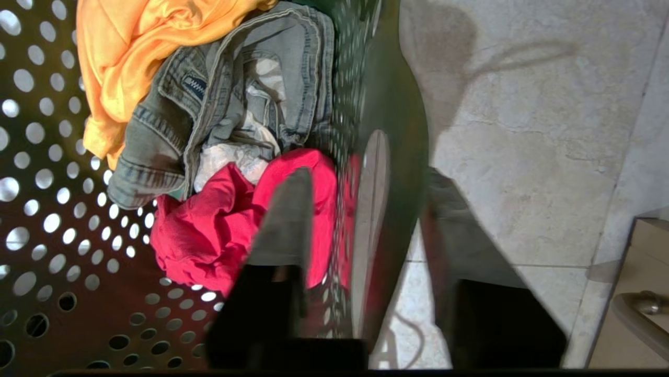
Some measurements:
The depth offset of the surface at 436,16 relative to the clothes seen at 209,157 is 7 centimeters.
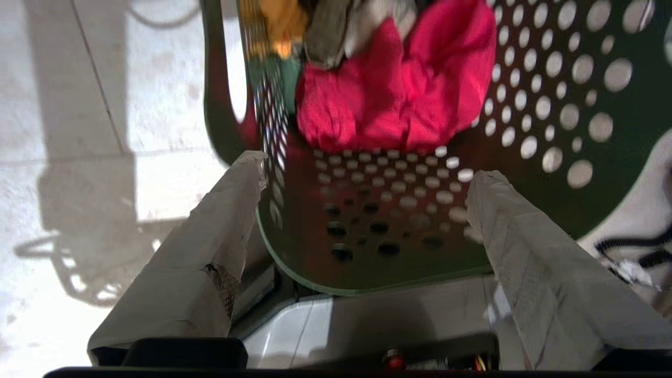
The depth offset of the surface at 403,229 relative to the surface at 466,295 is -6 centimeters.
